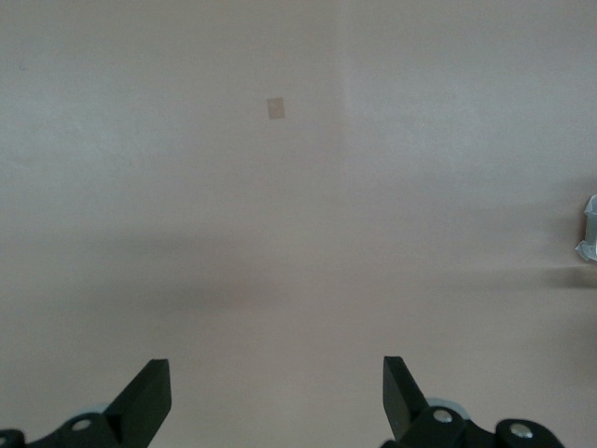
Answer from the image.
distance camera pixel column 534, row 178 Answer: 545 millimetres
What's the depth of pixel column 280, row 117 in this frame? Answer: 529 millimetres
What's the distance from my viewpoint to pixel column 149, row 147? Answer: 535 millimetres
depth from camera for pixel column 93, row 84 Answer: 520 millimetres
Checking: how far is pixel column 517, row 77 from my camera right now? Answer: 522 millimetres
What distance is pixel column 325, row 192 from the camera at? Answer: 546 millimetres
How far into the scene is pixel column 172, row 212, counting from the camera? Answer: 549 millimetres
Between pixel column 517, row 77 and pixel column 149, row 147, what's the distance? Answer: 549 millimetres
